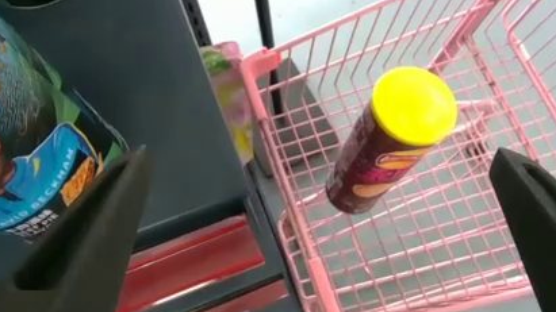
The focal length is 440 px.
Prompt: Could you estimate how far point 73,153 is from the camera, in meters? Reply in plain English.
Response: The distance from the camera to point 73,153 is 0.154 meters.

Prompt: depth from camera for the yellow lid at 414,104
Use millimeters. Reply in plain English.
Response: In this image, the depth of the yellow lid at 414,104 is roughly 339 millimeters.

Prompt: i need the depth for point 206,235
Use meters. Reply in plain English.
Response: Point 206,235 lies at roughly 0.192 meters from the camera.

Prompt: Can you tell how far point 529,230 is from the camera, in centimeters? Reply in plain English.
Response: The z-distance from the camera to point 529,230 is 10.2 centimeters.

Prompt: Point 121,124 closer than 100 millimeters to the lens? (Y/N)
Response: N

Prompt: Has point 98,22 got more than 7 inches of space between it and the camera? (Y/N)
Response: Y

